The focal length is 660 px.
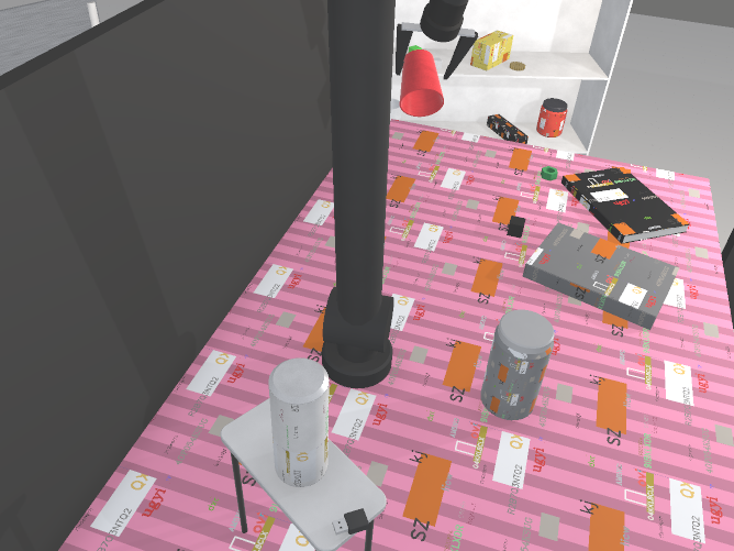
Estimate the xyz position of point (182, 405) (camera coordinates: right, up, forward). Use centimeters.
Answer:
(-26.4, -18.6, 95.2)

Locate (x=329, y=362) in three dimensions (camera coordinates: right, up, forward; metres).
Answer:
(-0.056, -0.129, 0.983)

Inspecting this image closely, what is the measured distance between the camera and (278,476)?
0.655 m

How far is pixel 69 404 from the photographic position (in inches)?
28.98

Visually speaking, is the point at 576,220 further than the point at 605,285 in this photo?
Yes

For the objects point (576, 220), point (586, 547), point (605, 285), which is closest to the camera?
point (586, 547)

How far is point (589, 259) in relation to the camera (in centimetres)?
120.5

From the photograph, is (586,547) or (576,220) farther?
(576,220)

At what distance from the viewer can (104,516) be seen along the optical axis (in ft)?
2.684

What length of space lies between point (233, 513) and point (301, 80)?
72.8cm

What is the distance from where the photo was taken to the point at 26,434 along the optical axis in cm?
67.8

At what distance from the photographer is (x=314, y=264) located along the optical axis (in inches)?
47.54

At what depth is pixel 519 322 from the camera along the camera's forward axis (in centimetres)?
89.2

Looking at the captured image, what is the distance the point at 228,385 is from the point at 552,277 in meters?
0.587

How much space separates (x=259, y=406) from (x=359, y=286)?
0.715ft

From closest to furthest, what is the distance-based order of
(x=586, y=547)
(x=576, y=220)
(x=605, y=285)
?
(x=586, y=547) < (x=605, y=285) < (x=576, y=220)

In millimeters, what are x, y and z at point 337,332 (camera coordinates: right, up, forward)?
(-41, -81, 937)

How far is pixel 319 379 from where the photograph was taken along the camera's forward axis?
0.582 m

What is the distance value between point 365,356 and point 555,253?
451 mm

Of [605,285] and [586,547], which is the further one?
[605,285]

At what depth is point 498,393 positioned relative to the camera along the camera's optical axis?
92.6 cm

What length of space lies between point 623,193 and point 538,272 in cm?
37.0

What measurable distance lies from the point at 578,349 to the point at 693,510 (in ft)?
0.962
